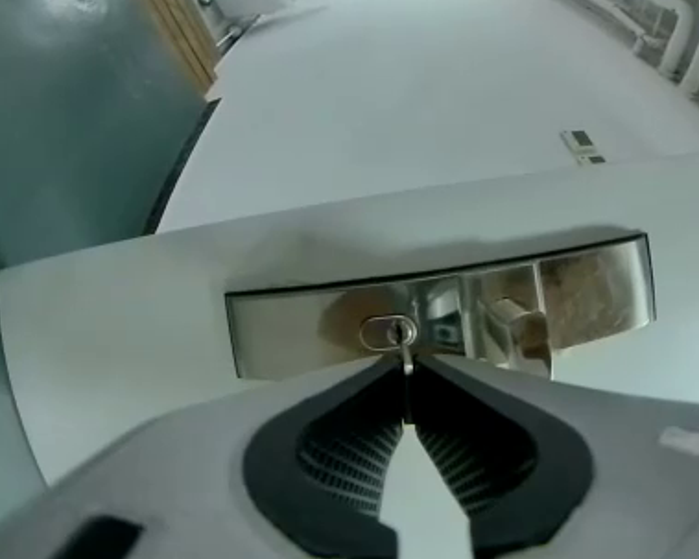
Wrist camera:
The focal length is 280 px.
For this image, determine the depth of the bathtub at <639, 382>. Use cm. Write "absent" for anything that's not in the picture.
absent
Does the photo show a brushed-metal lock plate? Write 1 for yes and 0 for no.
1
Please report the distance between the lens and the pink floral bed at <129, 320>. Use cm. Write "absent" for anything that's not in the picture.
absent
